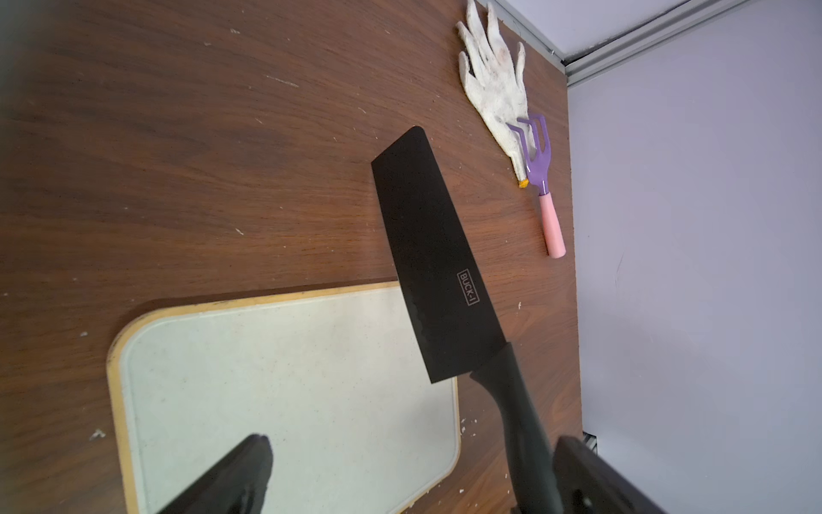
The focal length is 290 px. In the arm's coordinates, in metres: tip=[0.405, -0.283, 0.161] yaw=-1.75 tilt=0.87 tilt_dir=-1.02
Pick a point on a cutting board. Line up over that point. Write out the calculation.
Cutting board: pixel (304, 368)
Where the gripper would land: (279, 365)
Error right in the image ≈ 0.017 m
Error up in the image ≈ -0.005 m
Image right, in the arm's axes = (cos(yaw), sin(yaw)) = (cos(-1.75), sin(-1.75)) = (-0.178, -0.984)
Image up, in the arm's axes = (-sin(yaw), cos(yaw)) = (0.984, -0.178)
Move = error right × image right + error up × image up = 0.017 × (-0.178, -0.984) + (-0.005) × (0.984, -0.178) = (-0.008, -0.016) m
Target = tip + move = (0.405, -0.283) + (-0.008, -0.016) = (0.397, -0.299) m
Length of the move = √((-0.008)² + (-0.016)²) = 0.018 m
Already lined up (within 0.02 m)? 0.018 < 0.02, so yes
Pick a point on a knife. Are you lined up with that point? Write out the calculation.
Knife: pixel (460, 338)
Where the gripper would land: (279, 365)
Error right in the image ≈ 0.090 m
Error up in the image ≈ 0.017 m
Image right, in the arm's axes = (cos(yaw), sin(yaw)) = (cos(-1.75), sin(-1.75)) = (-0.178, -0.984)
Image up, in the arm's axes = (-sin(yaw), cos(yaw)) = (0.984, -0.178)
Move = error right × image right + error up × image up = 0.090 × (-0.178, -0.984) + 0.017 × (0.984, -0.178) = (0.001, -0.092) m
Target = tip + move = (0.405, -0.283) + (0.001, -0.092) = (0.406, -0.375) m
Length of the move = √(0.001² + (-0.092)²) = 0.092 m
Lined up (within 0.02 m)? 0.092 ≥ 0.02, so no
